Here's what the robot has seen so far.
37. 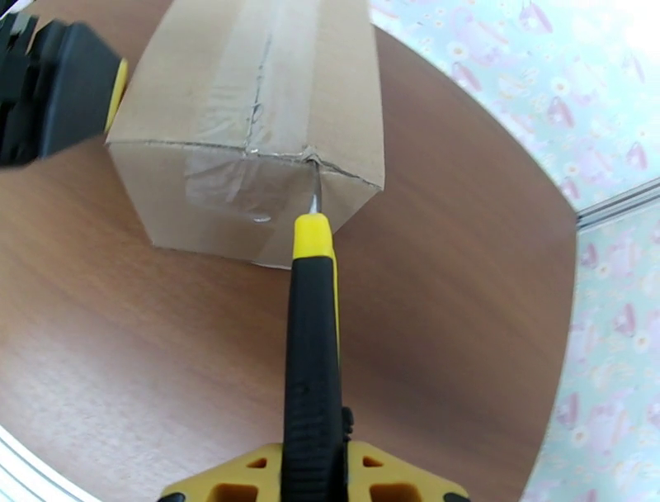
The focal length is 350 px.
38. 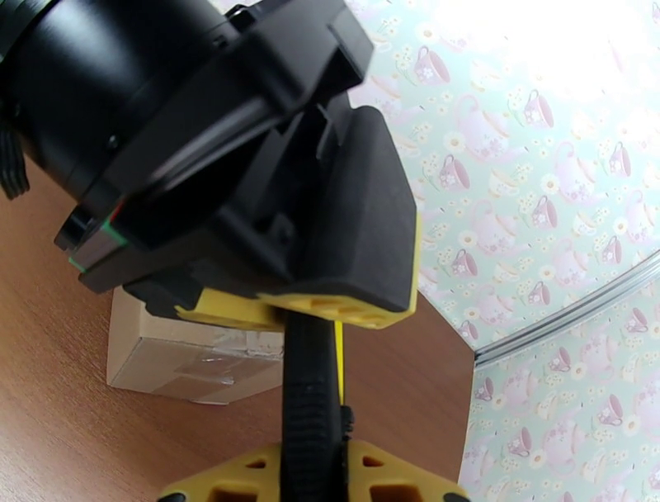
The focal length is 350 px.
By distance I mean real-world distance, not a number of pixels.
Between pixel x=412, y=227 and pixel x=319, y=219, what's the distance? Close to 3.3 cm.
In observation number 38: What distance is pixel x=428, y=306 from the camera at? Close to 67.3 cm.
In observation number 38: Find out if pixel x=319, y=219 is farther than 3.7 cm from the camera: yes
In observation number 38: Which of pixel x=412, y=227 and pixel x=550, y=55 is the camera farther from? I'd go with pixel x=550, y=55.
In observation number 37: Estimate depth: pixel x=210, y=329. It's about 27.1 cm away.
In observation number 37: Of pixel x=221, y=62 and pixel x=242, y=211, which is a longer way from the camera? It would be pixel x=242, y=211.
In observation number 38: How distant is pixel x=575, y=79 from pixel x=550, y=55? It's about 5.9 cm.
